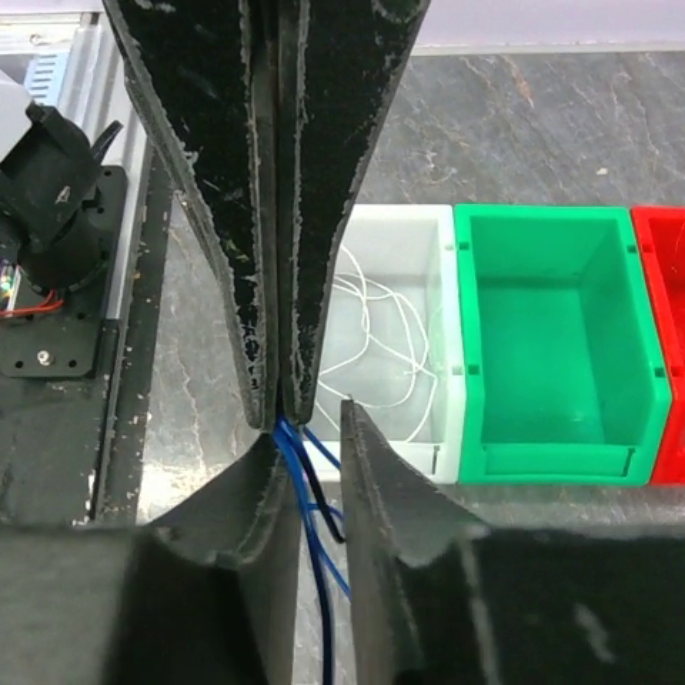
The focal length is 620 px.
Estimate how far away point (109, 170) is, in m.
0.536
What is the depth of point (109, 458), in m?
0.439
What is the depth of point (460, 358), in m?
0.377
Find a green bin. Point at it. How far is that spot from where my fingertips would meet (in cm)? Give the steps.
Where the fingertips would meet: at (320, 415), depth: about 14.9 cm
Green bin: at (567, 407), depth: about 44.0 cm
Forward = object depth - fingertip depth = 44.0 - 14.9 = 29.1 cm
Right of the fingertips: about 17.4 cm
Down from the fingertips: about 2.9 cm
Total distance = sqrt(forward^2 + right^2 + down^2) = sqrt(29.1^2 + 17.4^2 + 2.9^2) = 34.0 cm
